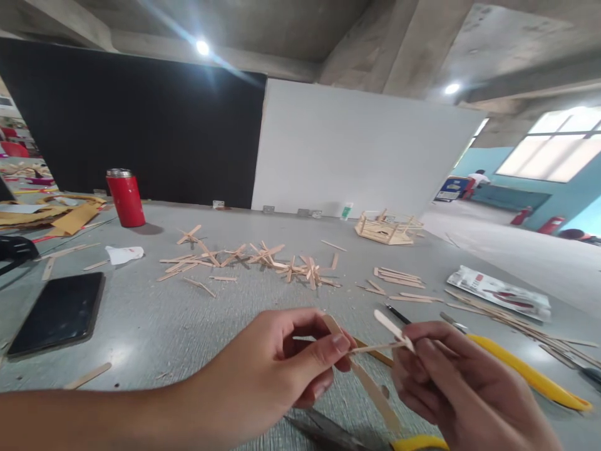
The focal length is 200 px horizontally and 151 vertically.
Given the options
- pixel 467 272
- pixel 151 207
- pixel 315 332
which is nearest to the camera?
pixel 315 332

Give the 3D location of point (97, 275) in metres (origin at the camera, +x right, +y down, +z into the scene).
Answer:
(-0.388, 0.129, 0.339)

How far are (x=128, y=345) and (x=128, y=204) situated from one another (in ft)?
1.527

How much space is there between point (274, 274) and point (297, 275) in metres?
0.054

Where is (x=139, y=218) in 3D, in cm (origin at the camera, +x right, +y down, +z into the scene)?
(-48.8, -2.8, 55.3)

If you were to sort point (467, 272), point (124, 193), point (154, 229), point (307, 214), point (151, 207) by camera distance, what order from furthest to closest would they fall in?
point (307, 214) > point (151, 207) > point (467, 272) > point (154, 229) > point (124, 193)

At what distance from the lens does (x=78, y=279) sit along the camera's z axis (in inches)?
12.78

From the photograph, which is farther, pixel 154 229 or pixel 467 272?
pixel 467 272

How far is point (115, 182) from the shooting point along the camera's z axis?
0.463 meters

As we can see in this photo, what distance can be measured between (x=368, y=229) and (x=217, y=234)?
564mm

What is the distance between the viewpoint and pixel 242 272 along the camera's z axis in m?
0.449

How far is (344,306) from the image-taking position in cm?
41.0

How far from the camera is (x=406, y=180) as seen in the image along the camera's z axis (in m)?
0.892

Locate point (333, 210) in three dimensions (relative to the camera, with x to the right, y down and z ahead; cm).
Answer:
(14.6, -9.3, 94.6)

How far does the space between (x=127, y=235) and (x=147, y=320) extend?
1.192ft

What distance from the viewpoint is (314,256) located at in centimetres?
58.9

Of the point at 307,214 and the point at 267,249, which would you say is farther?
the point at 307,214

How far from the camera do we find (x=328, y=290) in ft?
1.467

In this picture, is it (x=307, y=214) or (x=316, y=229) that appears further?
(x=307, y=214)

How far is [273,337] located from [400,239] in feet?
2.434

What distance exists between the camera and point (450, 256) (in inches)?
28.61

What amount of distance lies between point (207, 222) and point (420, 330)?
2.184 feet

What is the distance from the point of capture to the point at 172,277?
1.261 feet
